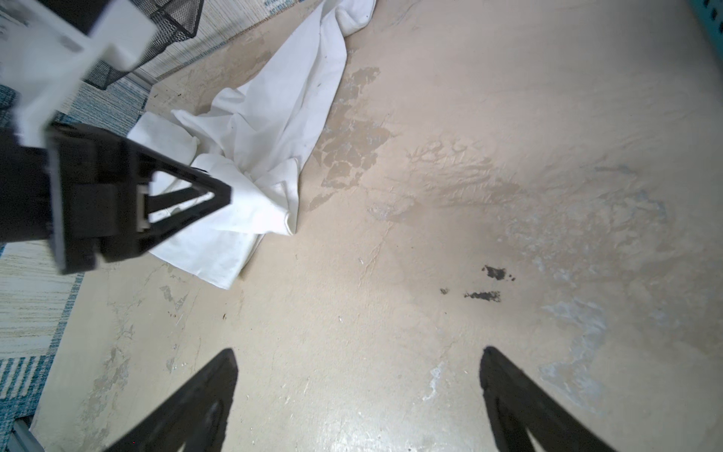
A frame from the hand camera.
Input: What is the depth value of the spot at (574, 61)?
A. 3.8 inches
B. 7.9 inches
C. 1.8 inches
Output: B
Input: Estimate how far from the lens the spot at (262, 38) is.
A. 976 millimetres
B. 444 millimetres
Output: B
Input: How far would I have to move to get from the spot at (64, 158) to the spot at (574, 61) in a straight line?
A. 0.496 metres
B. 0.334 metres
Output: B
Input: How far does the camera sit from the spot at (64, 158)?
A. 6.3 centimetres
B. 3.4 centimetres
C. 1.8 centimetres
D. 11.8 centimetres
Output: D
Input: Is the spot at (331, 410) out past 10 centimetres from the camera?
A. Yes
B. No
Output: A
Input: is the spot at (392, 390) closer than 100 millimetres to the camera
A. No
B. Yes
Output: A
